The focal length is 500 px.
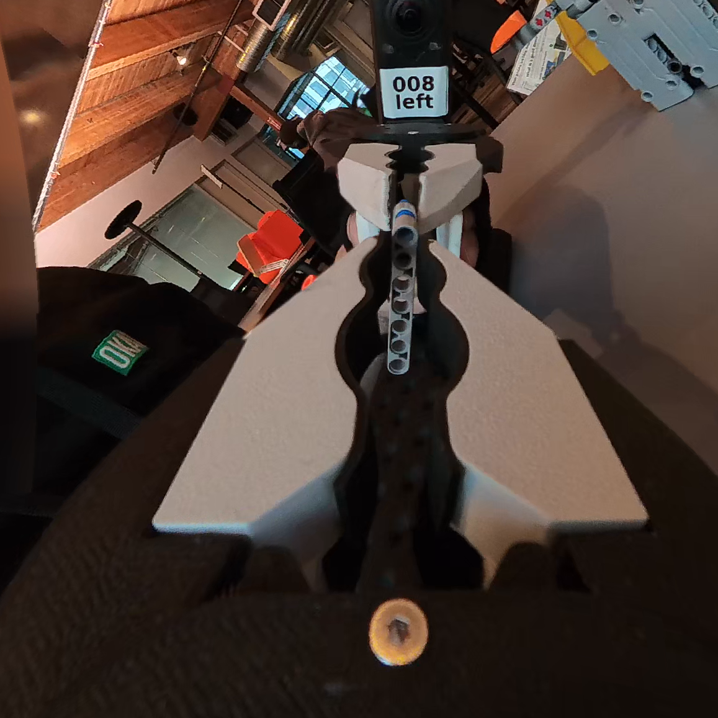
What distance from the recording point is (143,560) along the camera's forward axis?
2.67 inches

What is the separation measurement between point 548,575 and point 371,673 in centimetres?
2.3

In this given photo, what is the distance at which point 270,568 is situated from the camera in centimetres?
6.5

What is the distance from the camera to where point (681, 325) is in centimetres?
16.2

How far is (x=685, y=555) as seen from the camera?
0.200ft

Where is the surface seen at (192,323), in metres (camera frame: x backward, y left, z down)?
(-0.407, 0.128, -0.034)

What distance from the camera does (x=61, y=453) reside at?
0.950 feet

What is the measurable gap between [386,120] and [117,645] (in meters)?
0.291

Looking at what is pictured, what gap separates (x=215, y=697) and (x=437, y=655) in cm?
2.1

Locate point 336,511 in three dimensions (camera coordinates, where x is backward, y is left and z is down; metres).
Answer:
(-0.075, 0.003, 0.020)

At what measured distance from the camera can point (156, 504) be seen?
0.240ft

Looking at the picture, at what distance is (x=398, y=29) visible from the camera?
24.4 centimetres

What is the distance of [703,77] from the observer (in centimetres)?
22.3

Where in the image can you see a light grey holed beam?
(401,307)
